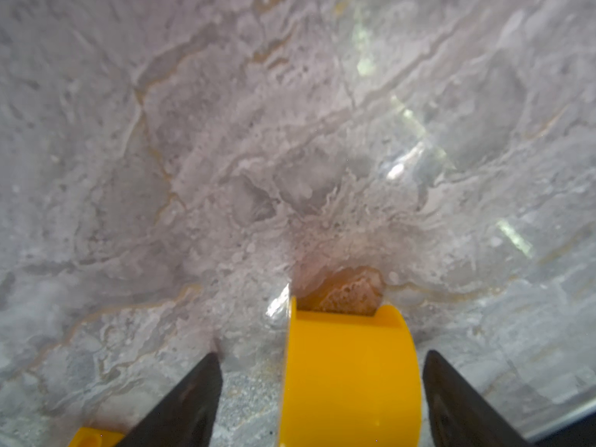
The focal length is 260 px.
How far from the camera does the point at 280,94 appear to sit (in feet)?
0.20

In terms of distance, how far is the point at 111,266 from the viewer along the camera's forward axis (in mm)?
85

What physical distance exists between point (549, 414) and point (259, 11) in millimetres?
196

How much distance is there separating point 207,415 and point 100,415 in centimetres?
6.6

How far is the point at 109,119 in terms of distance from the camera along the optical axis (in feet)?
0.21

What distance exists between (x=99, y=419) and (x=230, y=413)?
0.06m

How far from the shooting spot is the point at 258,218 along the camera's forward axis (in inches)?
2.96

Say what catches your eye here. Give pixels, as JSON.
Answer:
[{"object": "yellow lego", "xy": [350, 377]}]

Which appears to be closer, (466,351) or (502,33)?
(502,33)

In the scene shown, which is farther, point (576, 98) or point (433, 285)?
point (433, 285)

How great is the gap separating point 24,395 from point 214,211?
0.380 ft

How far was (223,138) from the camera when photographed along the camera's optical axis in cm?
6.6

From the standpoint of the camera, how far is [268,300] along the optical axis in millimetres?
89

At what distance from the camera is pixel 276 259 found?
82 millimetres

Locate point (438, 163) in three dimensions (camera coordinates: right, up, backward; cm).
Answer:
(3.8, 1.5, -6.6)

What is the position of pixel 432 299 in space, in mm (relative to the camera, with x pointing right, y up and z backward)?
(47, -25, -87)

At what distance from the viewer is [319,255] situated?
80mm
